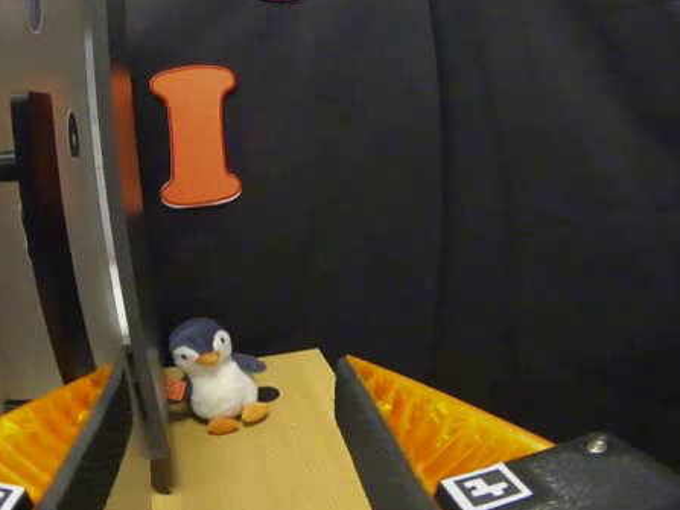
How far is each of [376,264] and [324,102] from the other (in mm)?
372

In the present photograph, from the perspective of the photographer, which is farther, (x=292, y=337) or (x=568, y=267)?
(x=292, y=337)

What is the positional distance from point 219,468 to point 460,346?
22.63 inches

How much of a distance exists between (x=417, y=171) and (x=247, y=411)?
58.0 centimetres

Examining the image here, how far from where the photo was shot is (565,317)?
80.3 centimetres

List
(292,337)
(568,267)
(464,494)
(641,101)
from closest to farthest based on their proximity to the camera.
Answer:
(464,494)
(641,101)
(568,267)
(292,337)

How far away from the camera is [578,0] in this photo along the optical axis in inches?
24.36

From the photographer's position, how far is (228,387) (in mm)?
754

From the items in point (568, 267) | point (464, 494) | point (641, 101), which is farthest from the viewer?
point (568, 267)

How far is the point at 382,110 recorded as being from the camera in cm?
88.2

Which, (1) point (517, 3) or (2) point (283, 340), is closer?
(1) point (517, 3)

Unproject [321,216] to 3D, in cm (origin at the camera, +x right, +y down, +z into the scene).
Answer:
(-3.4, -8.1, 93.2)

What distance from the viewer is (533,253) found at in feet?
2.76

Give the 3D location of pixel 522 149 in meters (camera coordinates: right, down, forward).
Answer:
(0.321, -0.189, 0.806)

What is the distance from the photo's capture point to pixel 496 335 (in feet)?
3.10

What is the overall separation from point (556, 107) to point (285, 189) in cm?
50.5

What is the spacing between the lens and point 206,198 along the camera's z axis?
87.0 cm

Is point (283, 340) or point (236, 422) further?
point (283, 340)

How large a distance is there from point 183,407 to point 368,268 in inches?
18.09

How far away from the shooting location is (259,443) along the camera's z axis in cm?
72.1

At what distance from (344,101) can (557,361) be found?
67.0 centimetres

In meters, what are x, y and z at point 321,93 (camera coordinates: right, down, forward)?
(-0.026, -0.327, 0.846)

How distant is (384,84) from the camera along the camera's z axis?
2.838 ft
